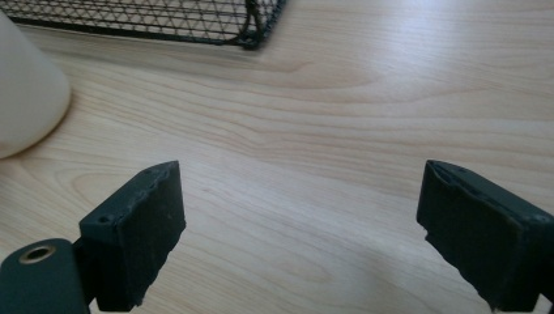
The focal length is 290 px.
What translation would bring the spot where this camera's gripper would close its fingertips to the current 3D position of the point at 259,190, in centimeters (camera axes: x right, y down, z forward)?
(-1.8, 1.1, 3.9)

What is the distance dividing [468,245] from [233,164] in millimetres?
117

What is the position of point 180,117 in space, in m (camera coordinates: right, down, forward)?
(-0.062, -0.026, 0.185)

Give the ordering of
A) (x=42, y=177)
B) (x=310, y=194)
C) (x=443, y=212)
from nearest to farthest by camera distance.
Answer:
(x=443, y=212)
(x=310, y=194)
(x=42, y=177)

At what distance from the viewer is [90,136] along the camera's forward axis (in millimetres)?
185

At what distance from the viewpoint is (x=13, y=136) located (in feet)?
0.557

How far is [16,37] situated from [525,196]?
0.287 meters

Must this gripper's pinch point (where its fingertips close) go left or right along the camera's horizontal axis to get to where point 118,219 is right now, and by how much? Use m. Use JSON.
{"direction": "left", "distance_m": 0.044}

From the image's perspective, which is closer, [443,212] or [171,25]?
[443,212]

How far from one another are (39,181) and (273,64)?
0.166 m

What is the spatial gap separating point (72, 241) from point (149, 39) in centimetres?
16.8

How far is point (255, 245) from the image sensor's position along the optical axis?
0.446 ft

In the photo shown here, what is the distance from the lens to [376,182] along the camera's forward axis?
0.146 m

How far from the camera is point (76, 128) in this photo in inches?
7.50

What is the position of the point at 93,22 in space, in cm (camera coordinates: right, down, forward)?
(-16.7, -12.2, 25.7)

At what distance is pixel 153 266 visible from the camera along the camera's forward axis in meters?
0.075

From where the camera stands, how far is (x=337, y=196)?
0.144 metres

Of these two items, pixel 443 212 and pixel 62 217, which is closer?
pixel 443 212

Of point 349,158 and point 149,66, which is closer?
point 349,158

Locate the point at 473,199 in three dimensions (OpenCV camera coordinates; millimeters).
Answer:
(50, 11, 71)

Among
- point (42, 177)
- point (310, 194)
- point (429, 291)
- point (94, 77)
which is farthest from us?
point (94, 77)

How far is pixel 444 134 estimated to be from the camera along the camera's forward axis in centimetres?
15.7

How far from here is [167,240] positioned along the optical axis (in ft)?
0.275

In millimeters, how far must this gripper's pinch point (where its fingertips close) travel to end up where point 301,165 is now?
44

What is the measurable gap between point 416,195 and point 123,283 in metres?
0.129

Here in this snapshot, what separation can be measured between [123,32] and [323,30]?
0.531ft

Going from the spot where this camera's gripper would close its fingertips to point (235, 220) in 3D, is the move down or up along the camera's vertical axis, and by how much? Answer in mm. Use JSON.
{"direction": "down", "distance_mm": 26}
